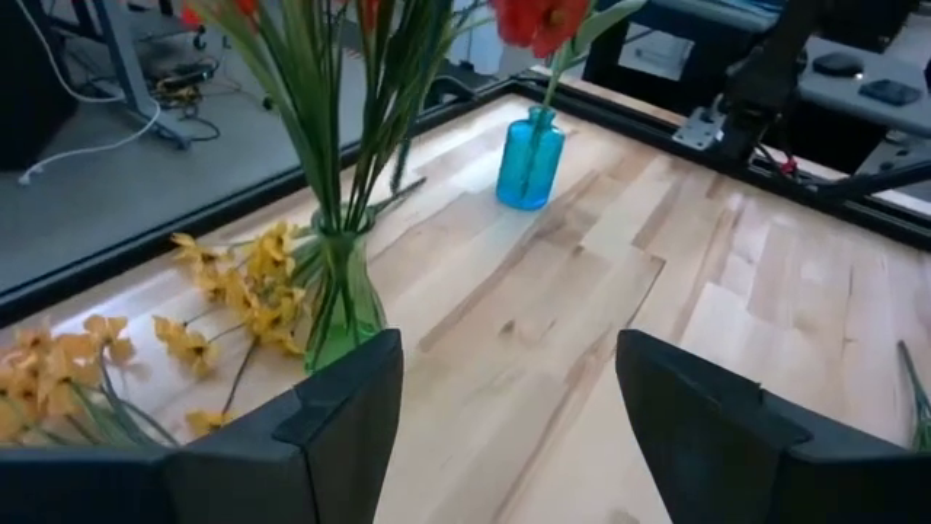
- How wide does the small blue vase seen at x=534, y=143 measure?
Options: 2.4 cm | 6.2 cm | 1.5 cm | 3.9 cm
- 6.2 cm
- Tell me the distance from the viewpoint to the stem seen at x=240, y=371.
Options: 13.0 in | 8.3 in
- 13.0 in
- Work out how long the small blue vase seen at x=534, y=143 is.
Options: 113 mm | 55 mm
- 113 mm
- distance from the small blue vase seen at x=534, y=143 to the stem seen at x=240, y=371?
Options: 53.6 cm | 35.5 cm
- 35.5 cm
